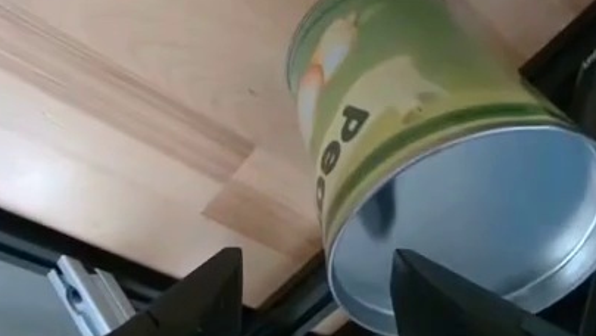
- i need the depth for pixel column 158, row 311
- 0.068 m
- What's the distance to pixel column 256, row 154 from the camera position?
- 0.205 m
- does pixel column 74, row 84 exceed 0.4 m in distance from the camera
- no
- Verify: pixel column 165, row 22 has smaller depth from the camera than pixel column 452, row 257.
- no
- Could you tell me how far apart pixel column 583, row 167 and pixel column 452, row 257 really are?
- 0.038 m
- Does the camera see pixel column 583, row 167 from a shorter distance than pixel column 540, row 50?
- yes
- What distance is there between pixel column 74, row 84 and pixel column 165, row 22?
- 0.044 m
